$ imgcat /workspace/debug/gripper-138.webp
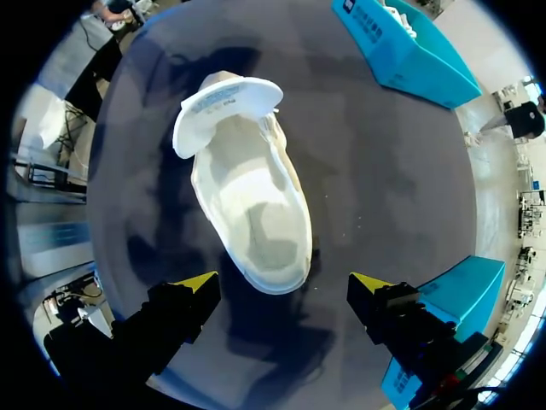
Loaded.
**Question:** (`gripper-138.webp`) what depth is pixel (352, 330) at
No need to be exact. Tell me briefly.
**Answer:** Roughly 0.25m from the viewpoint.

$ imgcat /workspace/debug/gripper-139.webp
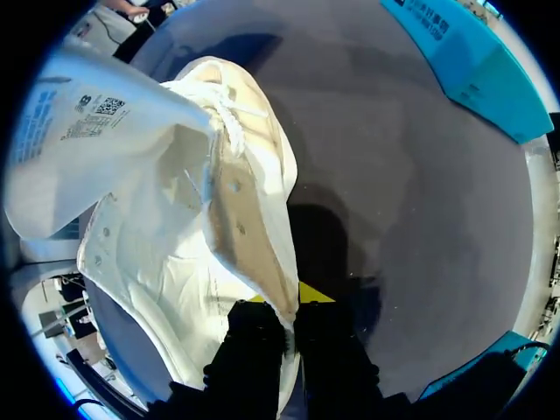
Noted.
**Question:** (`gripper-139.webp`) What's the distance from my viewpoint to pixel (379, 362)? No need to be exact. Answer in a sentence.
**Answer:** Its depth is about 0.13m.

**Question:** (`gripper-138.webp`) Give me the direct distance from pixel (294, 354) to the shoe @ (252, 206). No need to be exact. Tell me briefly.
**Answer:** Approximately 0.27m.

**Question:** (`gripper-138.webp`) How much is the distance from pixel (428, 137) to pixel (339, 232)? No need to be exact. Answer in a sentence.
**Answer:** My estimate is 0.30m.

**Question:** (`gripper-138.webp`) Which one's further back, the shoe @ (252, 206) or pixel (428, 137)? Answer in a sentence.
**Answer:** It's pixel (428, 137).

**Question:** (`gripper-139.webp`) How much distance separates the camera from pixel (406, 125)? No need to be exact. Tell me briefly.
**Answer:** Somewhere near 0.15m.

